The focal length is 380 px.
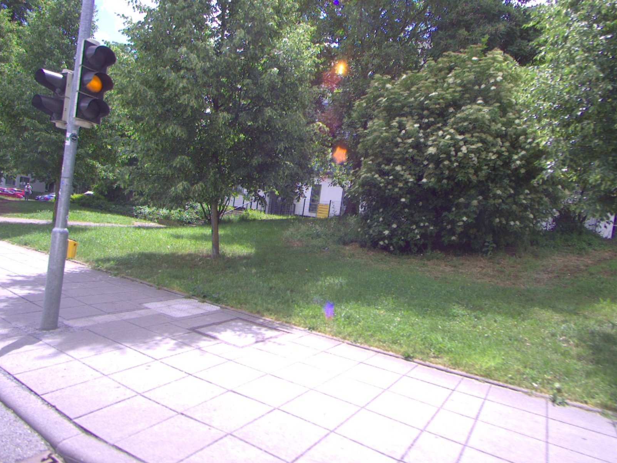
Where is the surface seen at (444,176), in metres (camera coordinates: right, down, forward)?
(3.74, -1.45, 10.36)

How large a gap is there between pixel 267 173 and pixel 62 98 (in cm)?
442

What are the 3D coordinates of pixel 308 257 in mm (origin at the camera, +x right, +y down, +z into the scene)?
(12, 746, 11088)

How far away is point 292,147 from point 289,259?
319cm

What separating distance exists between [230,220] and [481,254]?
637 inches

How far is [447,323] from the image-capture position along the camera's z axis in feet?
18.9

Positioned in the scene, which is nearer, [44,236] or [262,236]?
[44,236]

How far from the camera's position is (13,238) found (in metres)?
11.3

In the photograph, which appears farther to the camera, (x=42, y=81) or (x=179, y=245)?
(x=179, y=245)

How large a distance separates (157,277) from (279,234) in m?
8.46

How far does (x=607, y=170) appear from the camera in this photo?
4.58 m

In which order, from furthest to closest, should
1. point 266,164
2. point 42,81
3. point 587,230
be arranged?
point 587,230 > point 266,164 > point 42,81

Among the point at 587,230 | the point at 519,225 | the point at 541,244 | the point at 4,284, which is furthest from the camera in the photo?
the point at 587,230

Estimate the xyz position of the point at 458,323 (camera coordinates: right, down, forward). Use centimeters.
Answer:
(233, 137, 580)

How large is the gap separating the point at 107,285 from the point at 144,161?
3.12 meters

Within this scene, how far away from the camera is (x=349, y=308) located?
6.05 meters

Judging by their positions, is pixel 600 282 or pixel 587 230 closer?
pixel 600 282

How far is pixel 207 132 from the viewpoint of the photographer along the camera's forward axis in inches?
317

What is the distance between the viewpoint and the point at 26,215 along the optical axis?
805 inches

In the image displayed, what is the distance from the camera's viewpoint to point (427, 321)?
5630 mm

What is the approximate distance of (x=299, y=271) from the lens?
351 inches

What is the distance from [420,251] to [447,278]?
3.31 meters

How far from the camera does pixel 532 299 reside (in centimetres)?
739
